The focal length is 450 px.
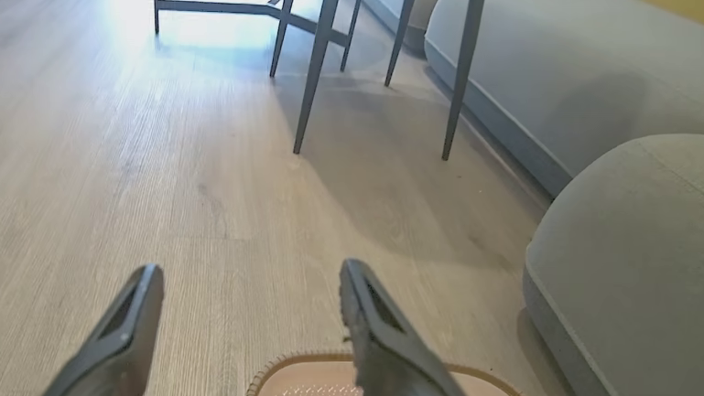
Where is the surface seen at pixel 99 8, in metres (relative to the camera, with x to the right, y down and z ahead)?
(-1.031, -0.791, 1.690)

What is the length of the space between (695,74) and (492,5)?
611mm

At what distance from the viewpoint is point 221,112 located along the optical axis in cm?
118.7

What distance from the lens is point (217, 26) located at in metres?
1.736

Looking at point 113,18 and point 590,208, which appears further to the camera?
point 113,18

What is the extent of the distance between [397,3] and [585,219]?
1604mm

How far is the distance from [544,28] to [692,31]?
1.130 ft

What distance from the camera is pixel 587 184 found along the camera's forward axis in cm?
65.1

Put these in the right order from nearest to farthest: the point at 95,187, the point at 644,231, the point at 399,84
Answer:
the point at 644,231
the point at 95,187
the point at 399,84

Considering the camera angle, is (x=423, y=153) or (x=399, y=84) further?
(x=399, y=84)

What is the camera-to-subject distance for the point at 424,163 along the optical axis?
1177 mm

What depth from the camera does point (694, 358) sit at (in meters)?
0.483

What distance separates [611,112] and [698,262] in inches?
21.03

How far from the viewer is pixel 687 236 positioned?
0.524 meters

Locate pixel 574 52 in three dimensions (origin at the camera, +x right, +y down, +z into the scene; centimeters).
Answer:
(47.4, -31.7, 108.0)

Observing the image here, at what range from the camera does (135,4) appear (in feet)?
5.937

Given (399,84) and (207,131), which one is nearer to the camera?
(207,131)

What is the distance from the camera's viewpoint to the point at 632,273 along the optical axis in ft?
1.838

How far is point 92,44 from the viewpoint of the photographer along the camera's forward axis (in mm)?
1384

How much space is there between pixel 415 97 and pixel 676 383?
1.156 metres

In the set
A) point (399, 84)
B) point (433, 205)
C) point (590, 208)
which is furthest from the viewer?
point (399, 84)

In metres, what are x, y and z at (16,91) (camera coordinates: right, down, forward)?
(-0.894, -0.292, 1.049)

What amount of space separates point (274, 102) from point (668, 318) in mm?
1038
